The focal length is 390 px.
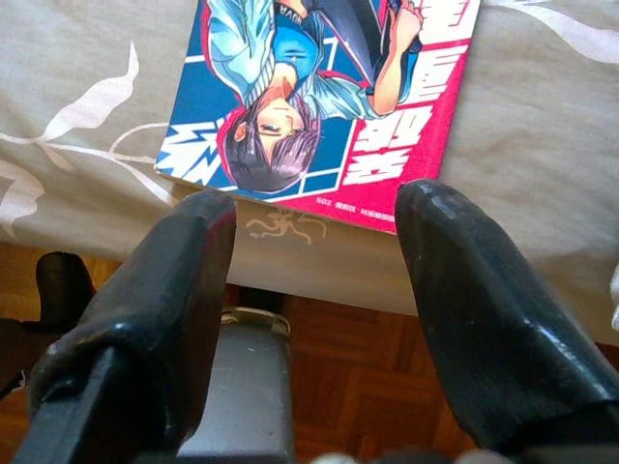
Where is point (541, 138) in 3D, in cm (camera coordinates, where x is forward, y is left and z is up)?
(20.8, -12.9, 4.9)

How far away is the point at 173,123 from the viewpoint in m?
0.204

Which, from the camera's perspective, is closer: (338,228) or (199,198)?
(199,198)

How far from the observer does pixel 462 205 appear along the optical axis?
76 millimetres

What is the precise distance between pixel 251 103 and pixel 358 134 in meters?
0.059

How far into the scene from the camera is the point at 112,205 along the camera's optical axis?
223mm

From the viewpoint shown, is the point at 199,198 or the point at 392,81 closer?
the point at 199,198

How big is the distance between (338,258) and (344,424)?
2.129ft

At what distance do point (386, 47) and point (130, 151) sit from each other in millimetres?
149

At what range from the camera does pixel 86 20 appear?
20.5cm

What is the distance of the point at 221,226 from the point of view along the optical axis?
84mm

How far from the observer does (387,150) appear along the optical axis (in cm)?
20.6

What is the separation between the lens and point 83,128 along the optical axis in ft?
0.685

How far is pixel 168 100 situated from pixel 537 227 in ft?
0.701

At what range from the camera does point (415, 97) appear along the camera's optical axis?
205 millimetres

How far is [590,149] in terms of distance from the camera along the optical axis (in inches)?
8.05

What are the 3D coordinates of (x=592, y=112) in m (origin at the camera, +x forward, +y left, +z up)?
(0.205, -0.155, 0.062)

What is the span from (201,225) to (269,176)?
13.4 centimetres

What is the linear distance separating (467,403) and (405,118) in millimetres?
168

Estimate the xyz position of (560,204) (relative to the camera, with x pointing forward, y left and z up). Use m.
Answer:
(0.208, -0.140, 0.013)
